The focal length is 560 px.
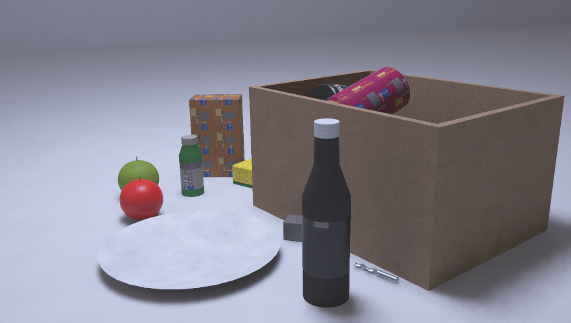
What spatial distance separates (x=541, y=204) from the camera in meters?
0.880

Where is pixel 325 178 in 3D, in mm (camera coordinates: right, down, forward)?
(47, 20, 665)

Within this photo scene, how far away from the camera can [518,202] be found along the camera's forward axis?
32.83 inches

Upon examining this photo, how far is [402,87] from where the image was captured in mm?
891

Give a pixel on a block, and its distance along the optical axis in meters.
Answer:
(293, 228), 0.882 meters

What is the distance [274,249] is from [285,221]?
0.244 feet

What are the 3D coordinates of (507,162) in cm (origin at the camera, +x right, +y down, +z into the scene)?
(31.0, 0.1, 78.8)

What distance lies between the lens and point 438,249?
0.730 m

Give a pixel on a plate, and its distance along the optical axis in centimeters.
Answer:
(189,249), 85.7 centimeters

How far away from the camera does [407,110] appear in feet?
3.539

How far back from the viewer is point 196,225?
3.067ft

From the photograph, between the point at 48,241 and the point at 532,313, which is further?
the point at 48,241

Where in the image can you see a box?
(218,132)

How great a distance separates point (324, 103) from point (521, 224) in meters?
0.351

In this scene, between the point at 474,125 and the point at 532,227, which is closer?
the point at 474,125

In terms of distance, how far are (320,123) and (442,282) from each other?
0.283 m

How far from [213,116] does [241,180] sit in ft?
0.472

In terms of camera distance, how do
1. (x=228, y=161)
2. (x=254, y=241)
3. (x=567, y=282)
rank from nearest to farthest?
(x=567, y=282) < (x=254, y=241) < (x=228, y=161)

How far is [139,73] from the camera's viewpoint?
271.1cm

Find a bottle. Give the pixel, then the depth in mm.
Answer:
[190,167], 1069 mm

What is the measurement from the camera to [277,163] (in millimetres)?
953
